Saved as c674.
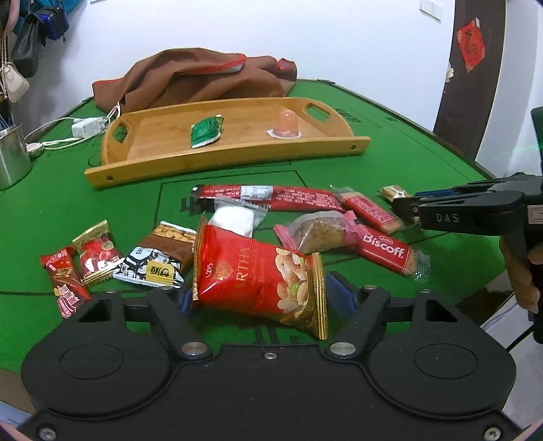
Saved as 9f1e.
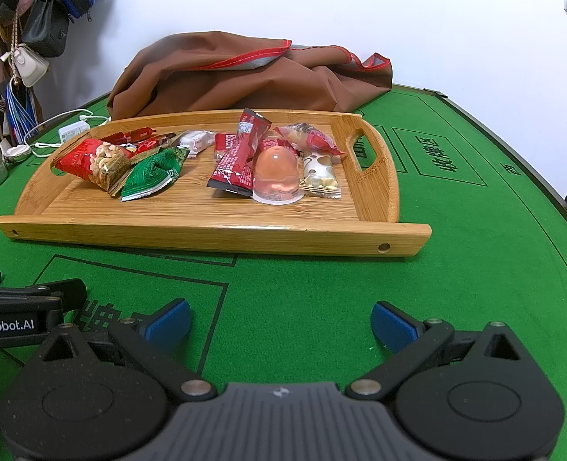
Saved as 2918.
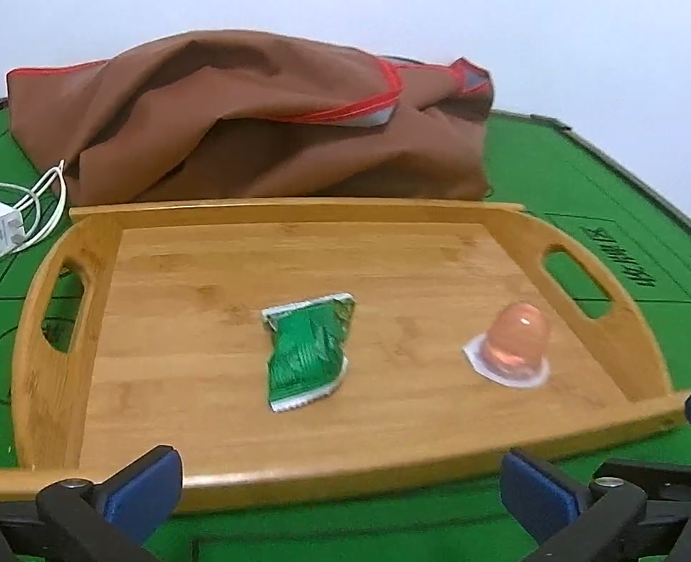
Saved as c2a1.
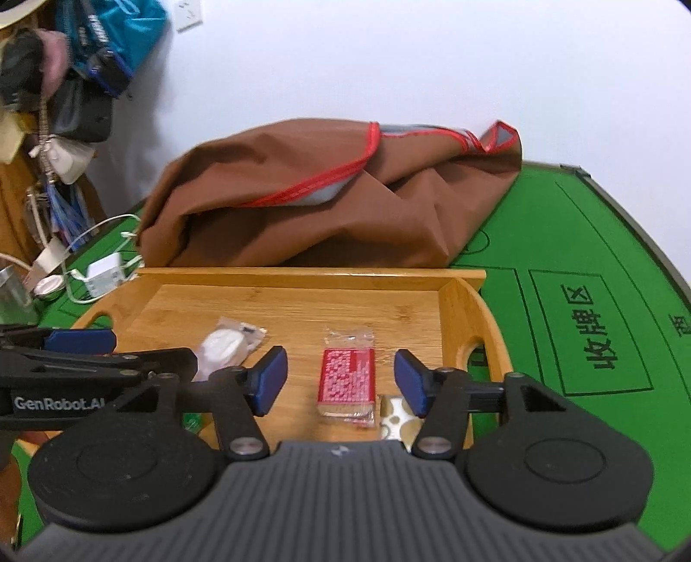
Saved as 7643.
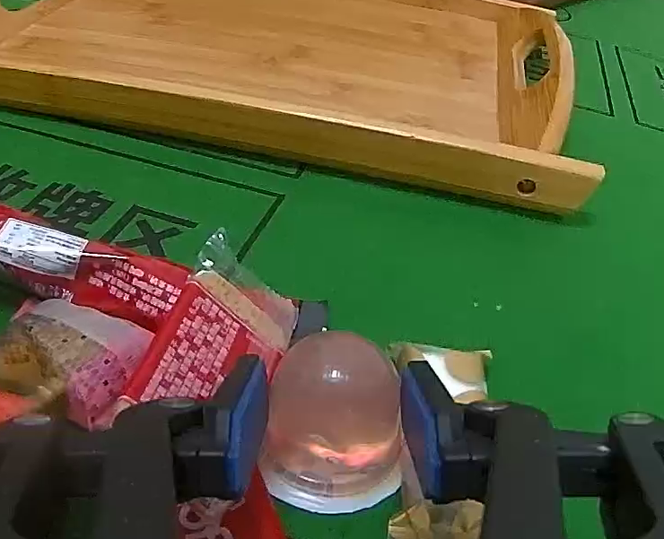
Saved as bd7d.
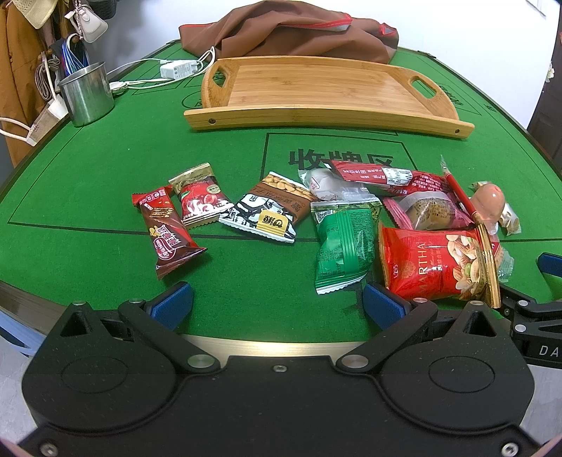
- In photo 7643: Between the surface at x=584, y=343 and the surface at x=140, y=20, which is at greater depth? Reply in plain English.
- The surface at x=140, y=20 is the more distant one.
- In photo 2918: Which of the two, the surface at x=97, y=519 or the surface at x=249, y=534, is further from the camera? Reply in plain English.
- The more distant is the surface at x=249, y=534.
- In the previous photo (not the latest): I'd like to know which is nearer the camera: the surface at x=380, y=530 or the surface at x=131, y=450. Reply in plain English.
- The surface at x=131, y=450, it seems.
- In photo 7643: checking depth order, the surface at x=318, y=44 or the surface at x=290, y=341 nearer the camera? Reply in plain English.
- The surface at x=290, y=341 is closest.
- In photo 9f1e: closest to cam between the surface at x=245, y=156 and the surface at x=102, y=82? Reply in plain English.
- The surface at x=245, y=156 is nearer the lens.
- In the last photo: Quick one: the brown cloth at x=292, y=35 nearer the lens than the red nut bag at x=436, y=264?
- no
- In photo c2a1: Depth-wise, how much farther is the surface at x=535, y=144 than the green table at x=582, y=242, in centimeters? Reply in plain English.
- 23.5 cm farther.
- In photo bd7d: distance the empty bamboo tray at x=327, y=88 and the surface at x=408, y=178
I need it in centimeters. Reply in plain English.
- Estimated: 23.1 cm.
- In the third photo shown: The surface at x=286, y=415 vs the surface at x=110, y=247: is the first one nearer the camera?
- yes
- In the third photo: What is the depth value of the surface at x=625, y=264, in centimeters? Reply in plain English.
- Somewhere near 45.7 cm.
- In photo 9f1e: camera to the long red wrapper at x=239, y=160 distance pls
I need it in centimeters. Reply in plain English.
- I'd say 24.1 cm.
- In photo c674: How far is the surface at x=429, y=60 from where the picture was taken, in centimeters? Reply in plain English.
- Looks like 96.1 cm.
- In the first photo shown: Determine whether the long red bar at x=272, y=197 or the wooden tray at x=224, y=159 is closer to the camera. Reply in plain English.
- It looks like the long red bar is nearer.
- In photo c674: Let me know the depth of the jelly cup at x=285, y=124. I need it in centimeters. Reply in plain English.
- Roughly 35.1 cm.
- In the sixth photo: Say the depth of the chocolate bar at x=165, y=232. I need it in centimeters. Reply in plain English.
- The camera is 16.9 cm from the chocolate bar at x=165, y=232.
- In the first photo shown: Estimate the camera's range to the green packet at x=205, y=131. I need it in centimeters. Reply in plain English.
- The camera is 32.0 cm from the green packet at x=205, y=131.
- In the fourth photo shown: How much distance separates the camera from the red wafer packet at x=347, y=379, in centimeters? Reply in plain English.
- The depth is 20.3 cm.
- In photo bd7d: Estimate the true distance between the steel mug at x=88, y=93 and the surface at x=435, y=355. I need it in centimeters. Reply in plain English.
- Looks like 49.7 cm.
